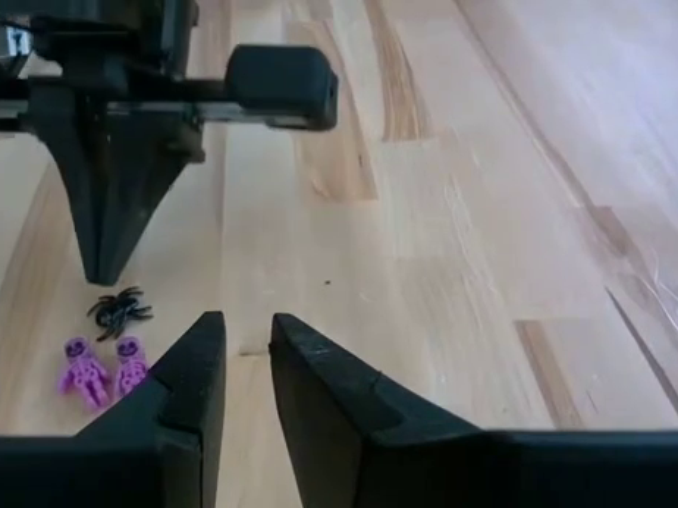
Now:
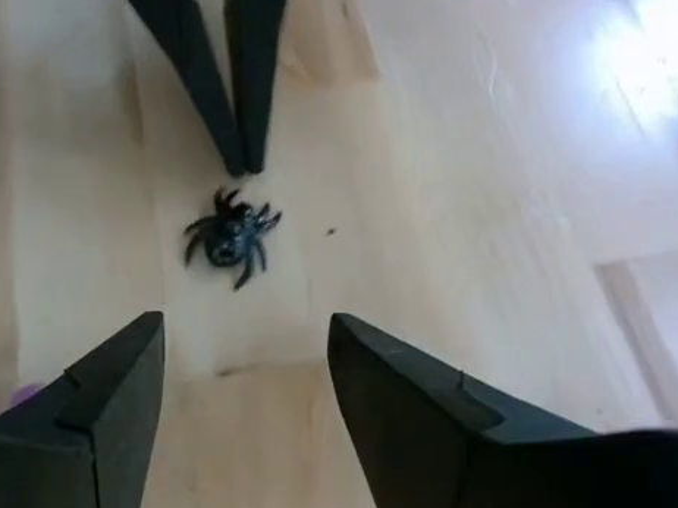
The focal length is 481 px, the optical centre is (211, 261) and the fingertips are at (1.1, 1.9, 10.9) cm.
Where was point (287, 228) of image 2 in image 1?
[299, 278]
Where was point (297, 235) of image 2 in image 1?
[305, 283]
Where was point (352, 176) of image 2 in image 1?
[348, 253]
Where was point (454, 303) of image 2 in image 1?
[406, 333]
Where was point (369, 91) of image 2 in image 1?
[367, 206]
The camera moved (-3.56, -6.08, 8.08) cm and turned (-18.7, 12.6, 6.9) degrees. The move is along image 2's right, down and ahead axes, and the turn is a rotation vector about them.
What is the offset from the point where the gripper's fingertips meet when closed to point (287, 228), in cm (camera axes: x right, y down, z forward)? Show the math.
In image 1: (299, 278)
Lens distortion: small
Without the rotation = (299, 278) rotated by (18.7, -12.6, -6.9) degrees = (185, 113)
Disparity in y = 113 - 228 = -115 px
Pixels from centre = 113 - 261 = -148 px
Depth = (focal length · move down - pixels from centre · move ahead) / disparity = (481 · (-6.08) - (-148) · 8.08) / (-115) = (-2924.48 - (-1195.84)) / (-115) = -1728.64 / (-115) = 15.0 cm
Right of the camera = (x - centre x) · depth / focal length = (287 - 211) · 15.0 / 481 = 2.4 cm
Down from the camera = (y - centre y) · depth / focal length = (228 - 261) · 15.0 / 481 = -1.0 cm
From the fingertips = (right, down, depth) - fingertips = (2.4, -1.0, 15.0) - (1.1, 1.9, 10.9) = (1.3, -2.9, 4.1) cm
Would closing now pinch that exact spot? no
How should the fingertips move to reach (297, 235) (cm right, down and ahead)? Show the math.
In image 1: (305, 283)
Lens distortion: small
Without the rotation = (305, 283) rotated by (18.7, -12.6, -6.9) degrees = (191, 118)
Disparity in y = 118 - 235 = -117 px
Pixels from centre = 118 - 261 = -143 px
Depth = (focal length · move down - pixels from centre · move ahead) / disparity = (481 · (-6.08) - (-143) · 8.08) / (-117) = (-2924.48 - (-1155.44)) / (-117) = -1769.04 / (-117) = 15.1 cm
Right of the camera = (x - centre x) · depth / focal length = (297 - 211) · 15.1 / 481 = 2.7 cm
Down from the camera = (y - centre y) · depth / focal length = (235 - 261) · 15.1 / 481 = -0.8 cm
From the fingertips = (right, down, depth) - fingertips = (2.7, -0.8, 15.1) - (1.1, 1.9, 10.9) = (1.6, -2.7, 4.2) cm
Would closing now pinch that exact spot? no
